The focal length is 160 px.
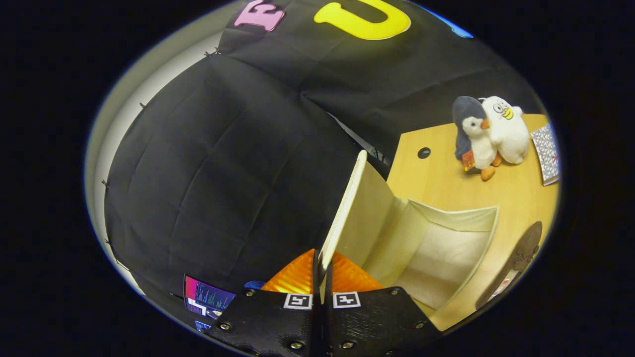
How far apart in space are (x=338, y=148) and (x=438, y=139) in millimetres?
552

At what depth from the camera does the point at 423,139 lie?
0.562 metres

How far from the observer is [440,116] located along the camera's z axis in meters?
0.504

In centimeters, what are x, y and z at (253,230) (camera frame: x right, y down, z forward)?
(-35.1, 26.6, 75.2)

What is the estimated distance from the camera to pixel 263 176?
766 millimetres

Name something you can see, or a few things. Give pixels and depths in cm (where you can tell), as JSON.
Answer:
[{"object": "box", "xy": [446, 248]}, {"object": "patterned booklet", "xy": [545, 153]}, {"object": "table", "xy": [436, 183], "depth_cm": 42.8}, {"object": "lid", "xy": [347, 208]}]

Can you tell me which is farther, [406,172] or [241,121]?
[241,121]

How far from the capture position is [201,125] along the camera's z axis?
23.67 inches

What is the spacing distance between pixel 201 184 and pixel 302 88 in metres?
0.789

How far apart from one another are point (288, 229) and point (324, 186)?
332 millimetres

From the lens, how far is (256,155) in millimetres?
742

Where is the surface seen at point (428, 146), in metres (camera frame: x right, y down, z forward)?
(0.415, -0.173, 0.523)

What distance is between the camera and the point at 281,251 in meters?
0.817

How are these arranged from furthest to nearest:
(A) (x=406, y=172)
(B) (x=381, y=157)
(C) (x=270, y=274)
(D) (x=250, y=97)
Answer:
(B) (x=381, y=157)
(C) (x=270, y=274)
(D) (x=250, y=97)
(A) (x=406, y=172)

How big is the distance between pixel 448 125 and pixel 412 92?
21.1cm

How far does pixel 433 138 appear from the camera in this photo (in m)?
0.515

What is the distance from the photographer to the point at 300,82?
71.2 cm

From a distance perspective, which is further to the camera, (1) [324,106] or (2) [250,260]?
(1) [324,106]
